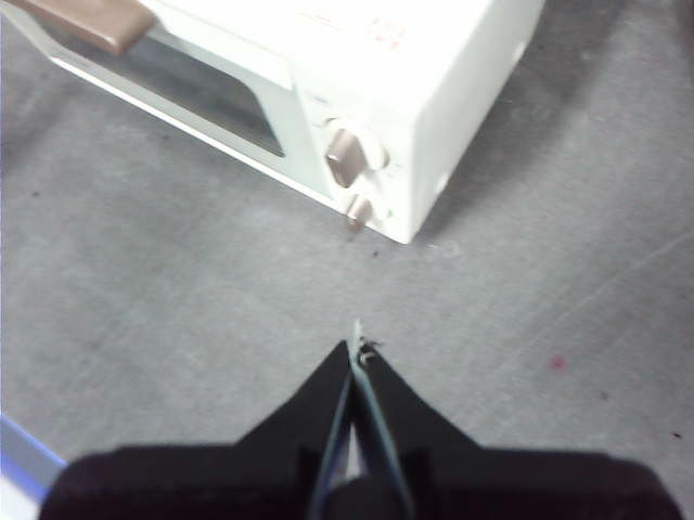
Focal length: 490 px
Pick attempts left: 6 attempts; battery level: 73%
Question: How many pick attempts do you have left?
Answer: I have 6 pick attempts left.

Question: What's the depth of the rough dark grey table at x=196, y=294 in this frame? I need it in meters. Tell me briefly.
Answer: About 0.393 m.

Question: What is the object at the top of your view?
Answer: A white toaster oven

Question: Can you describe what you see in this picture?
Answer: A white toaster oven with brown knobs and a brown handle sits on a grey, speckled surface, with the dark gripper fingers at the bottom and a blue strip in the lower left corner.

